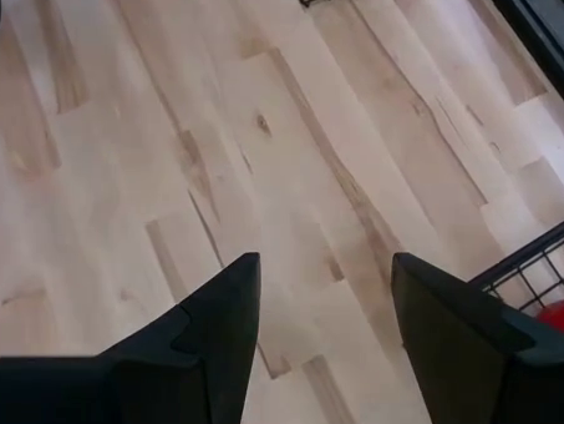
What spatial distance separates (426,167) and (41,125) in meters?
0.342

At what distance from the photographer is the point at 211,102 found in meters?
0.370

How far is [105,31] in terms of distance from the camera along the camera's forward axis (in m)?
0.388

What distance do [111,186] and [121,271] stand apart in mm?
73

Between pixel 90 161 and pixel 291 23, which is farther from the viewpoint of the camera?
pixel 291 23

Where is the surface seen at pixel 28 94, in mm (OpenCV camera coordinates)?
(-228, -106, 369)

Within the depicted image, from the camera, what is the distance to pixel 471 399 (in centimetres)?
6.8

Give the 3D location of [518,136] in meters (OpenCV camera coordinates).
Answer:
(0.221, -0.070, 0.368)

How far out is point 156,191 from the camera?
13.69 inches

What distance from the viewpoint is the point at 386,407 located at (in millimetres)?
306

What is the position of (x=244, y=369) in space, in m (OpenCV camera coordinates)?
(-0.008, 0.033, 0.087)

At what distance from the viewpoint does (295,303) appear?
325 millimetres

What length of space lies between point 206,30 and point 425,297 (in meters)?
0.376

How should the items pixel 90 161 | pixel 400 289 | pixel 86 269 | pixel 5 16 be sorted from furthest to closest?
pixel 5 16
pixel 90 161
pixel 86 269
pixel 400 289

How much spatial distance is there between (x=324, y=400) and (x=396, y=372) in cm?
6.0

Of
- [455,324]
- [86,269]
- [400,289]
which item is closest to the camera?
[455,324]

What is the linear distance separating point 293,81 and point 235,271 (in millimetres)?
315

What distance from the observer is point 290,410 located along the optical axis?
305 mm

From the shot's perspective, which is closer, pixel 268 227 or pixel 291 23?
pixel 268 227

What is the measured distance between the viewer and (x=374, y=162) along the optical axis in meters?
0.358

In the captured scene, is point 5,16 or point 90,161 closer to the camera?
point 90,161

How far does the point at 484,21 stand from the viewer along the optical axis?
0.401 m

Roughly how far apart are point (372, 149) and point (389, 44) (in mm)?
114
